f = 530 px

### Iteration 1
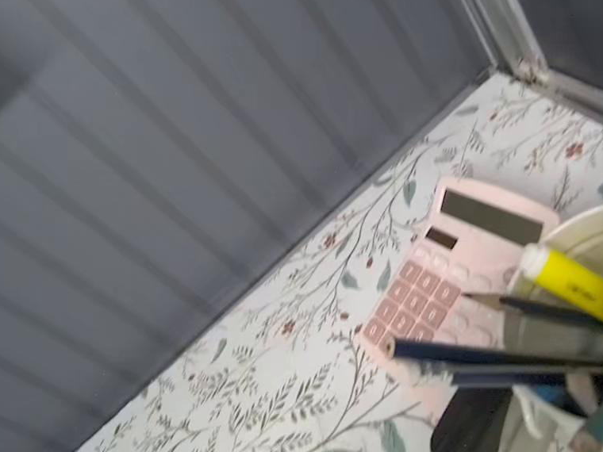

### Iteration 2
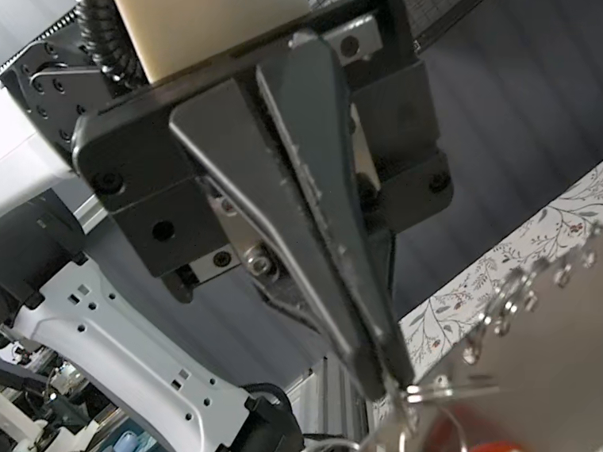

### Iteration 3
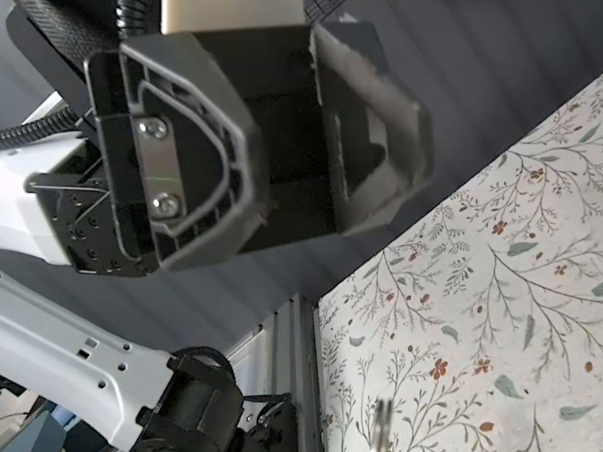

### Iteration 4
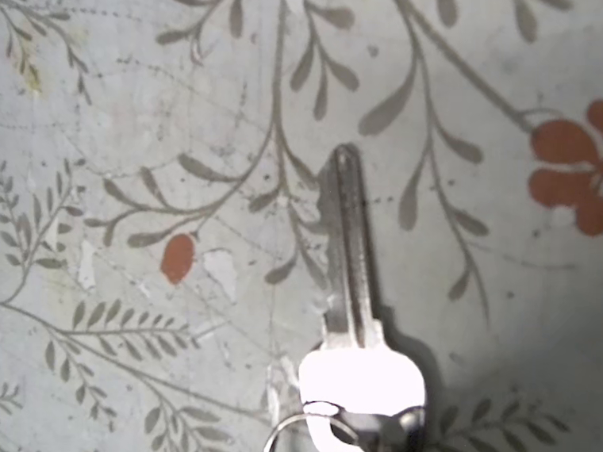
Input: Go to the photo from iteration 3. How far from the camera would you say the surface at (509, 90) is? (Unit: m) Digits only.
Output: 0.683
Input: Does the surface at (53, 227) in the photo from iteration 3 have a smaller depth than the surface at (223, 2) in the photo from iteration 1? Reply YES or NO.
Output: YES.
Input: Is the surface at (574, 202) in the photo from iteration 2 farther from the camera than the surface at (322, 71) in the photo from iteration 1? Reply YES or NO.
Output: YES.
